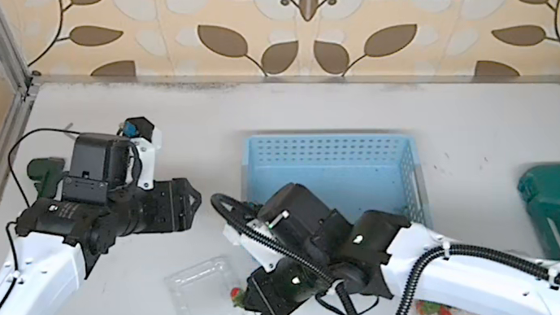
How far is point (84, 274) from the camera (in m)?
0.582
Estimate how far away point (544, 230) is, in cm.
98.1
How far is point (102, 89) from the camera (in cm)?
123.4
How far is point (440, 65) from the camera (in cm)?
124.7
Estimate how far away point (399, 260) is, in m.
0.575
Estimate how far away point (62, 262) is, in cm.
54.5
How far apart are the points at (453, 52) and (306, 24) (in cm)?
31.2
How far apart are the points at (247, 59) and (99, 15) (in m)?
0.305
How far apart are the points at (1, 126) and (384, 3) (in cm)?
81.1
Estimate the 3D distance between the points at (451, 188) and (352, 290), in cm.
51.2
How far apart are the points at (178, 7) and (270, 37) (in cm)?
19.0
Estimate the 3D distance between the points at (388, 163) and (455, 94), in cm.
25.7
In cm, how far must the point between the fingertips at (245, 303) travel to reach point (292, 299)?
11.4
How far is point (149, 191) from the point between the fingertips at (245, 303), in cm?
20.7
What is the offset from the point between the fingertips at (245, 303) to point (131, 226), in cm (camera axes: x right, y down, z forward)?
-12.9, -12.1, -11.4
